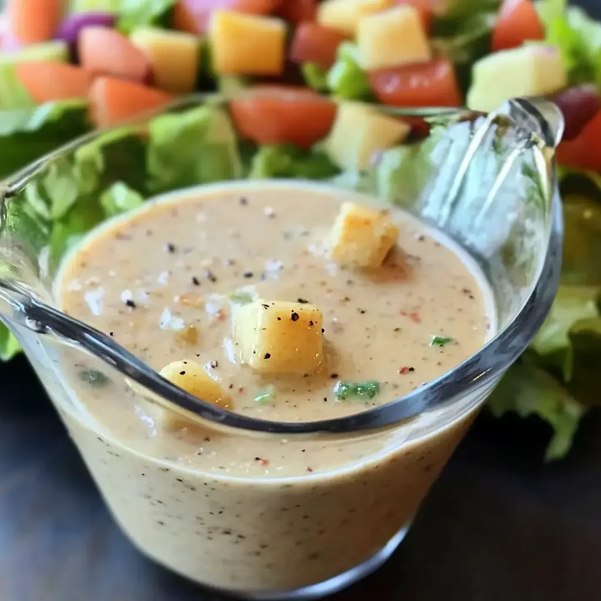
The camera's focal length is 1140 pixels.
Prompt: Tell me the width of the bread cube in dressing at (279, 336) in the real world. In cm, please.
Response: 1.2 cm

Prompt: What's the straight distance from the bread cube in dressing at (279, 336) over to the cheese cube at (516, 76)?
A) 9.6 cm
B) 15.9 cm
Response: A

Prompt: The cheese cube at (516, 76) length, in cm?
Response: 1.9 cm

